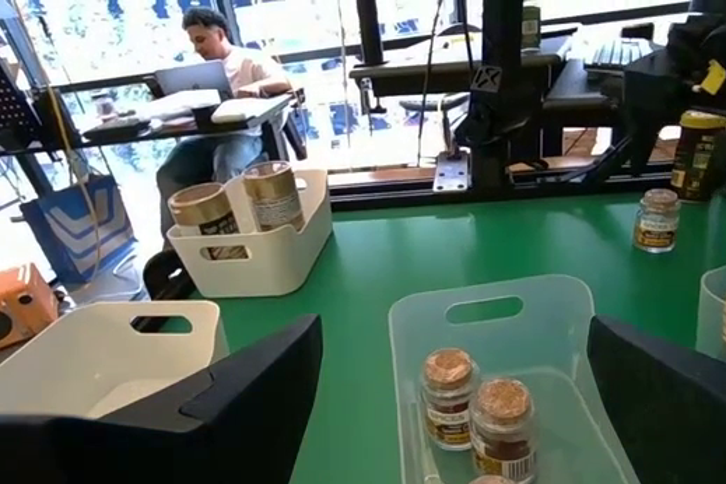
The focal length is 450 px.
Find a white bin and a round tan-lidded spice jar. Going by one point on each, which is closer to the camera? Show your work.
White bin: at (91, 365), depth ~ 37.3 cm
Round tan-lidded spice jar: at (451, 369), depth ~ 28.0 cm
Comparison: 28.0 < 37.3
Answer: round tan-lidded spice jar
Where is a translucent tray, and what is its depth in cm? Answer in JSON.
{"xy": [526, 344], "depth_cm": 34.5}
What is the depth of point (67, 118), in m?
1.957
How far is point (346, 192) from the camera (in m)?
0.722
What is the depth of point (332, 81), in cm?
316.7
